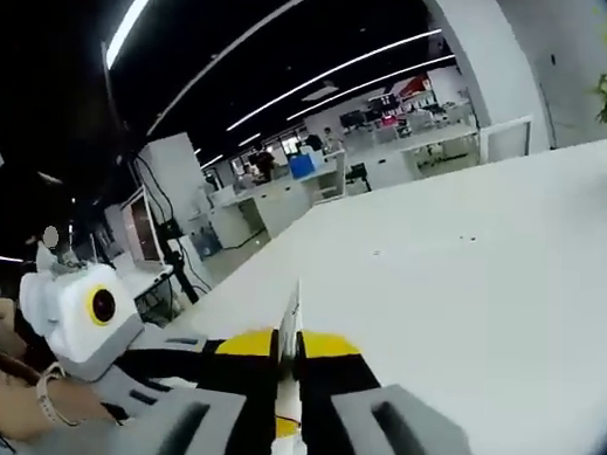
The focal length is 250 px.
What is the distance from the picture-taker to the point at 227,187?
3.798m

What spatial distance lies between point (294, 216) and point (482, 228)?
2.593 meters

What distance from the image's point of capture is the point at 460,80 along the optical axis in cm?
370.5

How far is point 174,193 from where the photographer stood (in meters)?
4.010

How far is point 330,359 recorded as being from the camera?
8.0cm

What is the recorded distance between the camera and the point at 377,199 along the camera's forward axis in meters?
0.946

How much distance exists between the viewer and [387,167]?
7.287ft

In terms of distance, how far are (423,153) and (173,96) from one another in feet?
14.397

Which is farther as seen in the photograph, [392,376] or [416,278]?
[416,278]

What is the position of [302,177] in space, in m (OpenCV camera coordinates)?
(-0.012, -0.595, 2.879)

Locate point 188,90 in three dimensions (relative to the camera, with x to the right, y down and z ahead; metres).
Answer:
(-1.799, -2.173, 3.163)

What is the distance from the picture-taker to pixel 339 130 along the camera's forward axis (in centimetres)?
497.4

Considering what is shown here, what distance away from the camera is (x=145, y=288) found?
0.537 m

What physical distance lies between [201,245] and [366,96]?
447.7 cm

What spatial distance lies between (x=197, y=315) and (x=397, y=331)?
0.503 m

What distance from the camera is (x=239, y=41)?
90.88 inches

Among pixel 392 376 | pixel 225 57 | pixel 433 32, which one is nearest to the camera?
pixel 392 376

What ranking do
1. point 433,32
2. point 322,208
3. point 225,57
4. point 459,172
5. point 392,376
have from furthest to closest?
point 433,32 → point 225,57 → point 322,208 → point 459,172 → point 392,376

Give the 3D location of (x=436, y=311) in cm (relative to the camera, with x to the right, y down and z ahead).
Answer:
(19.7, 12.5, 31.0)

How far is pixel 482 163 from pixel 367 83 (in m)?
4.783

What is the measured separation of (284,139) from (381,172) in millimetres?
3285

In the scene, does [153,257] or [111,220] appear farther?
[111,220]
